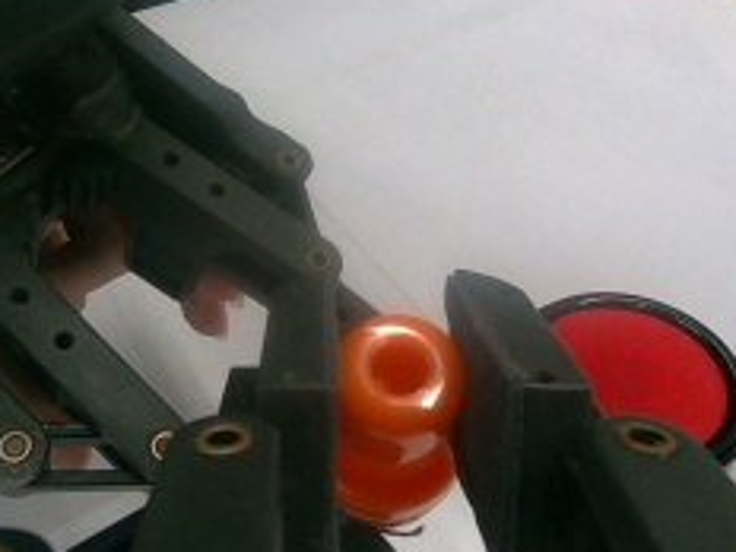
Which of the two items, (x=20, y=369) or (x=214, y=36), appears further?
(x=214, y=36)

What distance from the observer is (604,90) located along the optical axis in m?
0.346

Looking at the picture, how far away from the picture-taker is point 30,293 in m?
0.106

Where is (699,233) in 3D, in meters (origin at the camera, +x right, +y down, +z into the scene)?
(0.124, -0.016, 0.266)

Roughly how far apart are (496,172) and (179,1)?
27.8 centimetres

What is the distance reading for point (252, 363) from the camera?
0.760 ft

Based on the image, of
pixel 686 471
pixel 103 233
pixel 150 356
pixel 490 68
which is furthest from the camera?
pixel 490 68

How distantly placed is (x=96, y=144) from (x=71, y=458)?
0.054 meters

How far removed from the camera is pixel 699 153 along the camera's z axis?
11.97 inches

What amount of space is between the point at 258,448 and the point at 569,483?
3.3cm

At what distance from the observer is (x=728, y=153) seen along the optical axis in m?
0.303

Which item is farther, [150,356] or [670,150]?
[670,150]

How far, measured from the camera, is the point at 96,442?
0.105m

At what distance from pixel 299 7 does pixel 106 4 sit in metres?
0.370

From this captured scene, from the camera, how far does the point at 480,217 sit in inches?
11.07

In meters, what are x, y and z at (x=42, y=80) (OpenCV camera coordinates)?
(-0.054, -0.032, 0.111)

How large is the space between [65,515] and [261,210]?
4.81 inches

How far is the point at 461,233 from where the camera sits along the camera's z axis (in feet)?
0.900

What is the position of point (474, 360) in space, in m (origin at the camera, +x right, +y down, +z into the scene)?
(0.013, 0.011, 0.087)

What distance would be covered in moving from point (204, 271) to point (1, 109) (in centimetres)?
4.9

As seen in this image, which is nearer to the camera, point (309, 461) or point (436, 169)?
point (309, 461)

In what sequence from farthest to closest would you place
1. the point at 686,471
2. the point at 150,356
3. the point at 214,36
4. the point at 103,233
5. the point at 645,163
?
the point at 214,36, the point at 645,163, the point at 150,356, the point at 103,233, the point at 686,471

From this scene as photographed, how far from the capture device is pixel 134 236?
0.479ft
